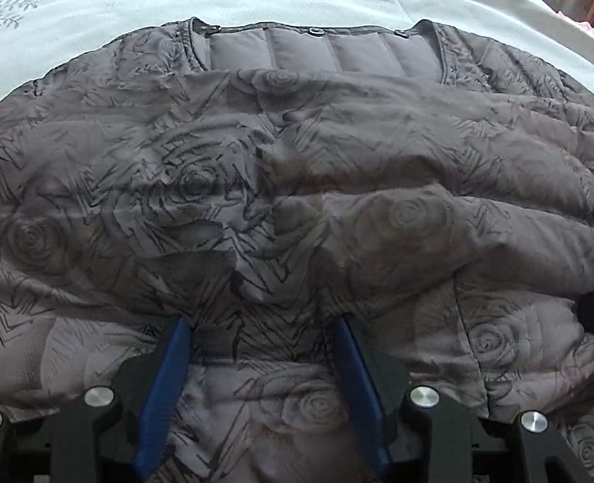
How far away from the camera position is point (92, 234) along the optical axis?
0.376 feet

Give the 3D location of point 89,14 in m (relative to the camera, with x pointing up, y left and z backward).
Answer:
(0.203, 0.181, -0.263)

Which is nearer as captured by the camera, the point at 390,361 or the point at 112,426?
the point at 112,426

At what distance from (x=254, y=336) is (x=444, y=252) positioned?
6.5cm

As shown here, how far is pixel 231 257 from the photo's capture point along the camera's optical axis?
0.12m

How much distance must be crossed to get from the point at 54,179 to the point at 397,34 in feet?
0.81

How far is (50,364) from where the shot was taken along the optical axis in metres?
0.10

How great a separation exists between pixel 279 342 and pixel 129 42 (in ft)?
0.69

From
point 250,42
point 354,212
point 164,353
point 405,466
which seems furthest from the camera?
point 250,42

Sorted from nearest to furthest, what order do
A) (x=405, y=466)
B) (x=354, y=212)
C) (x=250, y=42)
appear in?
(x=405, y=466)
(x=354, y=212)
(x=250, y=42)

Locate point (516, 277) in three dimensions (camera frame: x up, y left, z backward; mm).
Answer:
(-13, -77, -119)

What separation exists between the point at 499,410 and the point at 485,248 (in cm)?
5.2

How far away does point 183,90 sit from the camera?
0.469ft

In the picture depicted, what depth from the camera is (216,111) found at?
139 mm

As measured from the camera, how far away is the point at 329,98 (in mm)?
141

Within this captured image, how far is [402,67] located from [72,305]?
8.73 inches

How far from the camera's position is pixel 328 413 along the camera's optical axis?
0.10 metres

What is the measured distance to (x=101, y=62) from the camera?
0.20 m

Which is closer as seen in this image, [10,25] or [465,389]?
[465,389]

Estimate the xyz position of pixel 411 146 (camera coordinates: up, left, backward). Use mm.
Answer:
(32, -40, -125)

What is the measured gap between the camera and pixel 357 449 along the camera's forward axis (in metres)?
0.10

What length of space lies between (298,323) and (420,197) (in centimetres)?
5.5

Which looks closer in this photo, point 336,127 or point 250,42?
point 336,127
